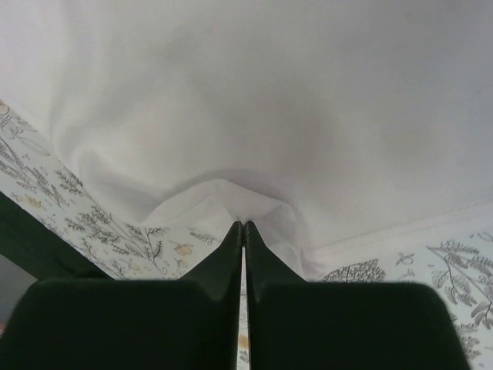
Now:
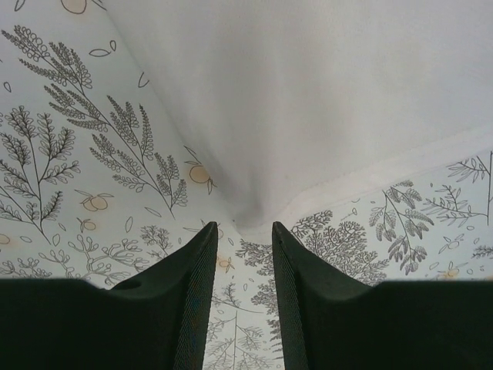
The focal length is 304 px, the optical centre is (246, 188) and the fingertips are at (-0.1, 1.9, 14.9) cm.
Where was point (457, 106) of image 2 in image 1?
out of view
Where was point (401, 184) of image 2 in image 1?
[464, 251]
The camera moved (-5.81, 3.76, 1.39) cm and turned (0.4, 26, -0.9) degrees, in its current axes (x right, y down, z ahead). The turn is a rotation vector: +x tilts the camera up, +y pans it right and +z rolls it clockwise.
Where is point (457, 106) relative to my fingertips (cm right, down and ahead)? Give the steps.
In image 1: out of view, so can't triangulate
Estimated depth ≈ 14.7 cm
Right of the camera ≈ 10.4 cm
Down from the camera ≈ -4.0 cm
From the fingertips = (right, down, depth) − fingertips = (10.4, -4.0, 14.7) − (-0.1, 1.9, 14.9) = (10.5, -5.9, -0.2) cm
Is that point where the fingertips would close? no
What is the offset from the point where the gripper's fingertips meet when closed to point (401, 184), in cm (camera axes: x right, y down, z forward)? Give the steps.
In image 1: (464, 251)
Lens distortion: small
Corrected for the turn = (464, 251) rotated by (-0.4, -26, 0.9) degrees = (297, 244)
Shift in x = 297 − 401 = -104 px
Pixels from centre = 297 − 246 = 51 px
Depth = (focal length × move right − pixels from centre × move ahead) / shift = (304 × (-5.81) − 51 × 1.39) / (-104) = (-1766.24 − 70.89) / (-104) = -1837.13 / (-104) = 17.7 cm
Right of the camera = (x − centre x) × depth / focal length = (401 − 246) × 17.7 / 304 = 9.0 cm
Down from the camera = (y − centre y) × depth / focal length = (184 − 188) × 17.7 / 304 = -0.2 cm
From the fingertips = (right, down, depth) − fingertips = (9.0, -0.2, 17.7) − (-0.1, 1.9, 14.9) = (9.1, -2.1, 2.8) cm
Is that point where the fingertips would close? no
